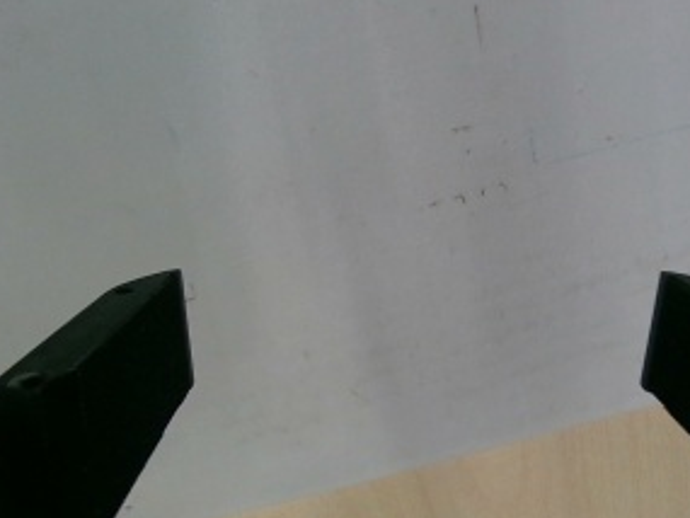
- the depth at the spot at (x=417, y=369)? A rough figure will do.
- 23 cm
- Estimate how far from the lens the spot at (x=451, y=160) is. A rough figure will do.
- 21 cm
- Estimate the camera's range to the spot at (x=146, y=22). A rough figure will do.
- 20 cm
- Please verify whether the lens is less than 50 cm from the spot at (x=211, y=495). Answer yes or no.
- yes
- Need depth of the spot at (x=519, y=482) from the camera. A rough figure will do.
- 26 cm
- Compute the norm of the vector from the spot at (x=417, y=369) to the spot at (x=211, y=495). A rough figure will do.
- 11 cm
- Taking depth into account, what's the distance between the spot at (x=32, y=236) and the spot at (x=654, y=223)? A rough figure will do.
- 26 cm
